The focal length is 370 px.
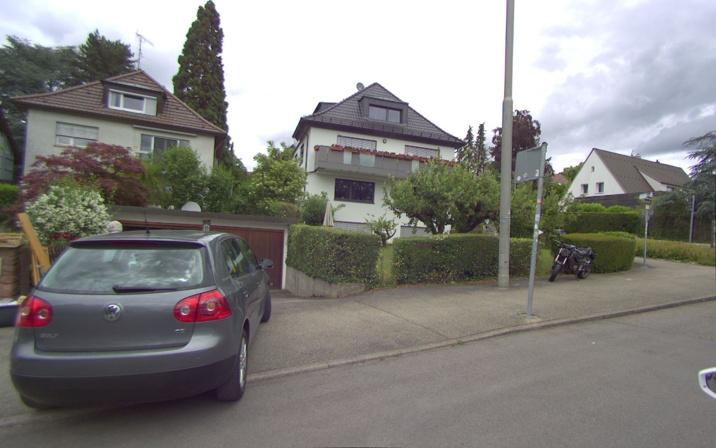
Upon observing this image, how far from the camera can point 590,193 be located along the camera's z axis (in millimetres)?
42703

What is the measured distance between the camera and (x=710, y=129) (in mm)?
31988

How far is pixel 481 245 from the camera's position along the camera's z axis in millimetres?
10071

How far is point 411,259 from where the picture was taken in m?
9.24

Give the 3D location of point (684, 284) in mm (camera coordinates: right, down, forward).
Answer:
(8710, 1487, 9862)

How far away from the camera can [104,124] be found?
2197cm

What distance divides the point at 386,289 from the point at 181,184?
12.4 metres

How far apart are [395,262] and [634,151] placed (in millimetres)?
56147

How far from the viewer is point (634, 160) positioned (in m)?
49.8

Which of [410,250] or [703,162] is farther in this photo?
[703,162]

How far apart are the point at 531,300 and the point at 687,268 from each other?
10.6 meters

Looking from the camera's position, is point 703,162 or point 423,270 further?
point 703,162

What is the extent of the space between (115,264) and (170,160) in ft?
51.9

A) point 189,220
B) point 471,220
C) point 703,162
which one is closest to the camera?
point 189,220

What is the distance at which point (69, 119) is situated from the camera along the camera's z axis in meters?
21.3

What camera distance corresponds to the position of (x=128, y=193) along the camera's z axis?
13662mm

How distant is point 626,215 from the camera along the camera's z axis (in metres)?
33.8

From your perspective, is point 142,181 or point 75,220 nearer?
point 75,220

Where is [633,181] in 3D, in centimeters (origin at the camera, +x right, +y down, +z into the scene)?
(3377, -536, 4550)

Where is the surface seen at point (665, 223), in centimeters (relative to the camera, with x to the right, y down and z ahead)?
(2644, -25, 3184)

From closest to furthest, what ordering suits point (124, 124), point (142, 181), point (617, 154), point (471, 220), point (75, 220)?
point (75, 220), point (471, 220), point (142, 181), point (124, 124), point (617, 154)

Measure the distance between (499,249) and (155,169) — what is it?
14785 mm

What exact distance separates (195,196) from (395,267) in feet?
39.6
